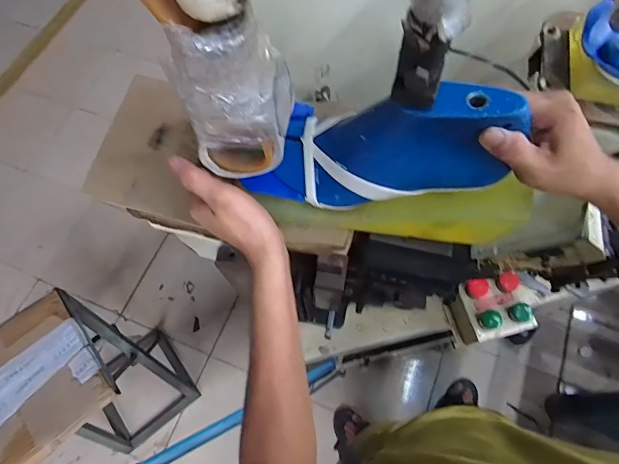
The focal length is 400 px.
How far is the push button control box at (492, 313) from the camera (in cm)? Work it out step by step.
Edge pixels: (447, 305), (532, 305)
Actual size ≈ 17.1 cm
Size in pixels = 532 − 447 = 85 px
Distance = focal length × actual size ÷ size in pixels = 400 × 17.1 ÷ 85 = 80.5 cm
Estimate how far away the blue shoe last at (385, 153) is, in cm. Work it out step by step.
Edge pixels: (274, 169), (530, 133)
Actual size ≈ 25.9 cm
Size in pixels = √((530 − 274)² + (169 − 133)²) = 259 px
Distance = focal length × actual size ÷ size in pixels = 400 × 25.9 ÷ 259 = 40.0 cm
